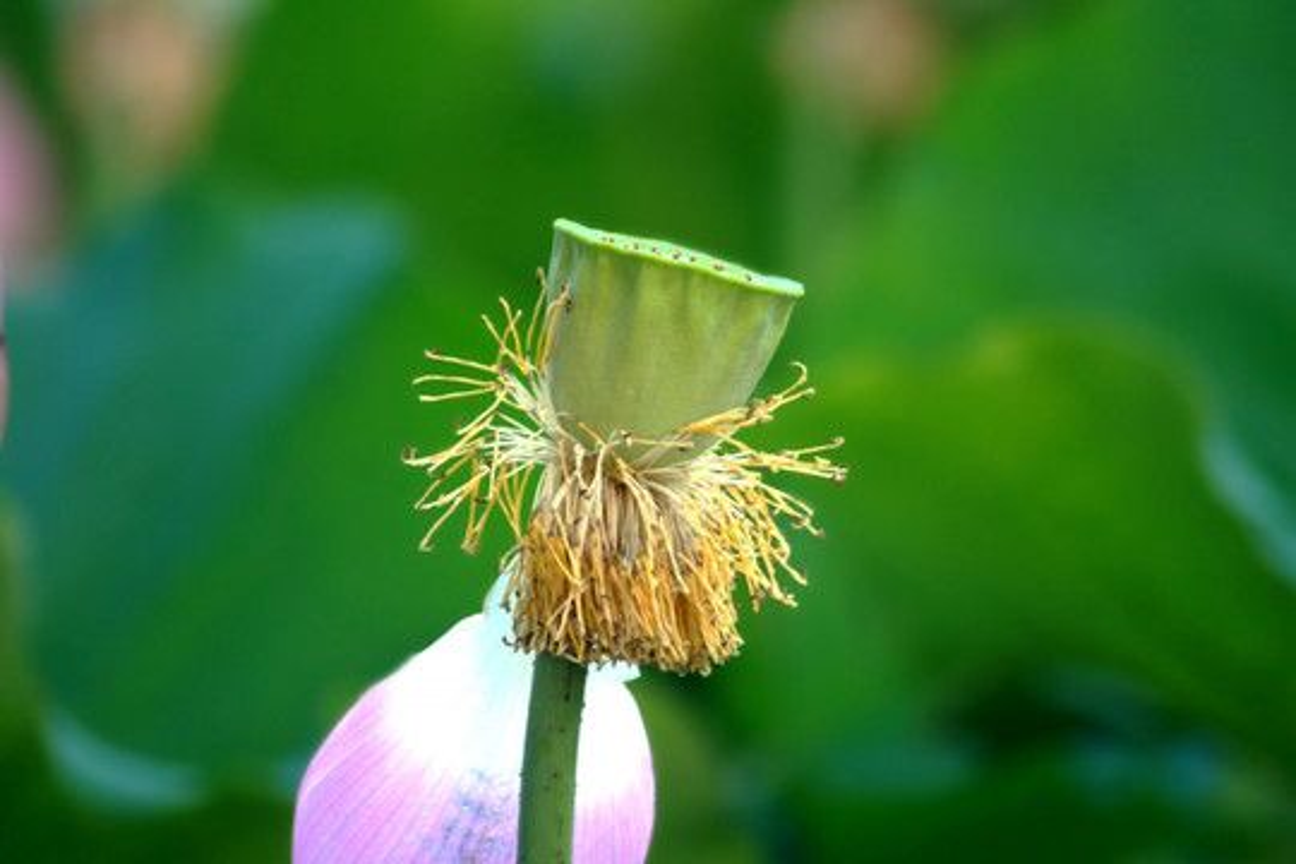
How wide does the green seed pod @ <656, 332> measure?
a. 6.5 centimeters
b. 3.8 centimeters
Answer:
b
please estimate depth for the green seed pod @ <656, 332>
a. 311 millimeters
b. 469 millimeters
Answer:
b
